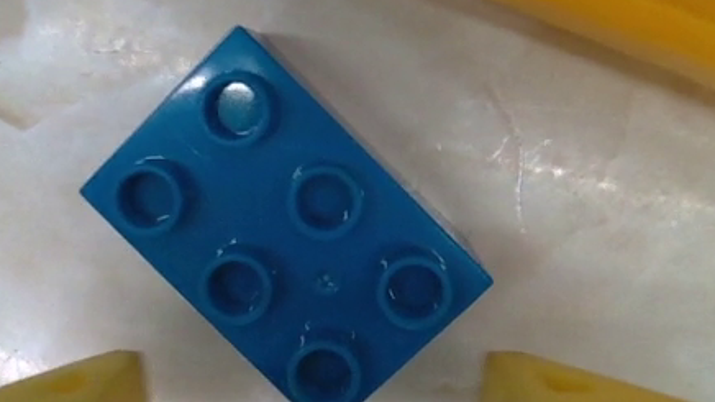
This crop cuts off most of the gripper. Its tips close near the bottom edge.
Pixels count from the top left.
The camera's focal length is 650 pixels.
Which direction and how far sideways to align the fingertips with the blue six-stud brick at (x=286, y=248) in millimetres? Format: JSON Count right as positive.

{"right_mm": -4}

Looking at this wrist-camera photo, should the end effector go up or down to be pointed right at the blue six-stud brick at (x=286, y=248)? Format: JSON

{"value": "up"}

